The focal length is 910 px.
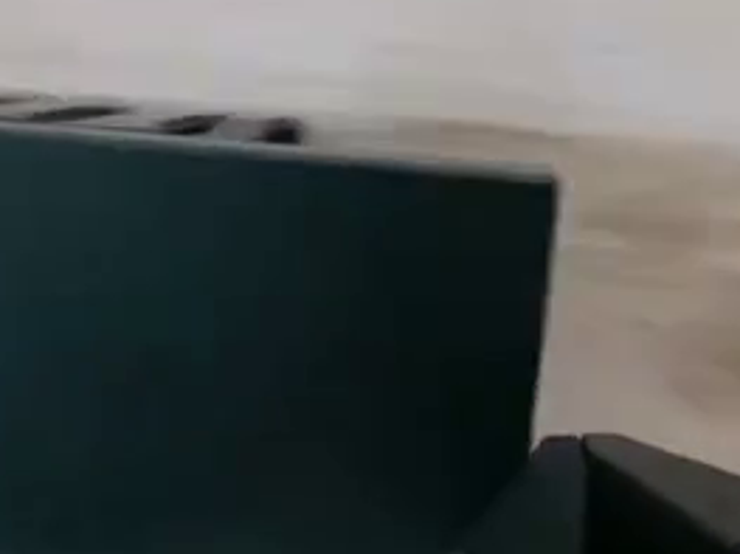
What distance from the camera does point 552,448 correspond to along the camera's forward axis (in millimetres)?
98

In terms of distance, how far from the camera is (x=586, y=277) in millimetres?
145

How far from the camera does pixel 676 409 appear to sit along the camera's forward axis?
14.6 centimetres

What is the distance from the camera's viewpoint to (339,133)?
0.484ft

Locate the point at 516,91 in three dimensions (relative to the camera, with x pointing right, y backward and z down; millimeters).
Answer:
(23, -143, -29)

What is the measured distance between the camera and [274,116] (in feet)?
0.486

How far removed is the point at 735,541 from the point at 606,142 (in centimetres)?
9.0

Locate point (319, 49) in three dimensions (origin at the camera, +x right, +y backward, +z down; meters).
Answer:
(-0.007, -0.146, -0.035)

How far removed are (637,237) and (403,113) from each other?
42 millimetres

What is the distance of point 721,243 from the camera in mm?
142

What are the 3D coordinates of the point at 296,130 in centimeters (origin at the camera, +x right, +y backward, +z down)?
(-1.1, -14.6, -2.3)

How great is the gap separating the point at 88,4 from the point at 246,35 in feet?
0.081

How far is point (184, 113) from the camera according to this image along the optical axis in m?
0.150

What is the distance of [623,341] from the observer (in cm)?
14.6

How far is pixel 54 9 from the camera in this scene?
0.151 m
